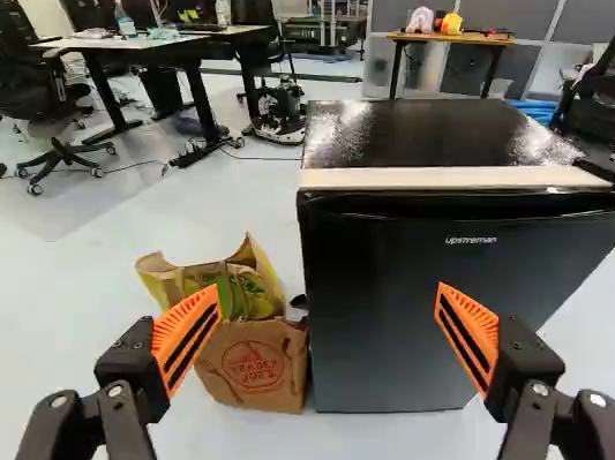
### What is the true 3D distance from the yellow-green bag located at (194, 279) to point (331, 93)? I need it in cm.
I get 295 centimeters.

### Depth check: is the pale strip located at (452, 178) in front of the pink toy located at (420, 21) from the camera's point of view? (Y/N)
Y.

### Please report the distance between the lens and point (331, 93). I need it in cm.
Around 324 centimeters.

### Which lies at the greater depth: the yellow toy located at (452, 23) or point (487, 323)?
That would be the yellow toy located at (452, 23).

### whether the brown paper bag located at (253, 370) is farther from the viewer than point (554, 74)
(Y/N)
N.

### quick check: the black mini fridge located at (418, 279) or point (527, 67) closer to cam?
The black mini fridge located at (418, 279) is nearer the lens.

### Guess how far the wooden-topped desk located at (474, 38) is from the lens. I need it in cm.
210 centimeters or so.

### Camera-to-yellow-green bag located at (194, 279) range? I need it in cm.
I'd estimate 98 centimeters.

